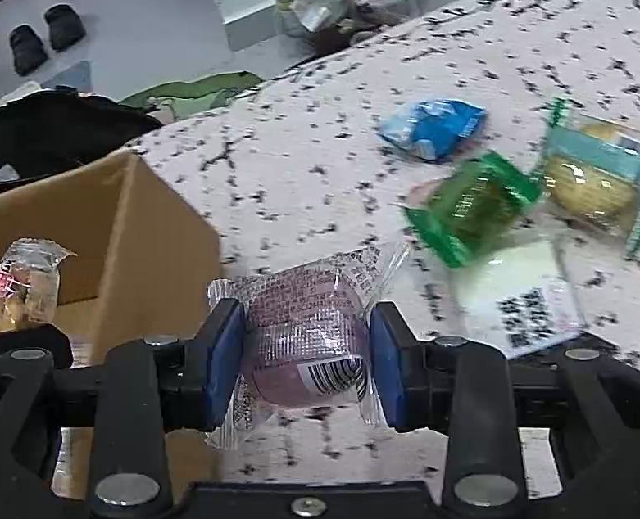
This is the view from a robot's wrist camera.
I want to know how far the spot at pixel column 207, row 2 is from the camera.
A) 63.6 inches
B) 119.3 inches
A) 63.6 inches
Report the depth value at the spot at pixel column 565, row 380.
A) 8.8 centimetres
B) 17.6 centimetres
A) 8.8 centimetres
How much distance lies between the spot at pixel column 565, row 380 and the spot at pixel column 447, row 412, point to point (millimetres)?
20 millimetres
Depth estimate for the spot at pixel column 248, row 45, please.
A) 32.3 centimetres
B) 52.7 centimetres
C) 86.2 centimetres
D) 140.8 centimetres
D) 140.8 centimetres
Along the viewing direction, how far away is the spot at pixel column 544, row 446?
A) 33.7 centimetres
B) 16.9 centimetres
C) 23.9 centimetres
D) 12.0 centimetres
C) 23.9 centimetres
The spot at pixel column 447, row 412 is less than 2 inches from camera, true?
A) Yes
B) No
B) No
